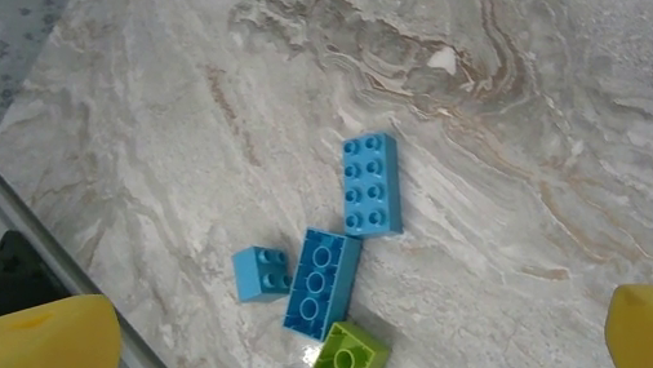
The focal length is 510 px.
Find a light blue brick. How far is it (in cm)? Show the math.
Pixel: (371, 155)
Opposite edges: (370, 134), (373, 236)
Size in the image = √((373 - 370)² + (236 - 134)²) = 102 px
Real size ≈ 6.5 cm
Distance = focal length · real size / size in the image = 510 · 6.5 / 102 = 32.5 cm
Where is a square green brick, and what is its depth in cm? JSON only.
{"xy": [350, 362], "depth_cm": 29.7}
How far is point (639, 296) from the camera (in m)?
0.085
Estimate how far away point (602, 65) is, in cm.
29.0
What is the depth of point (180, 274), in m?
0.401
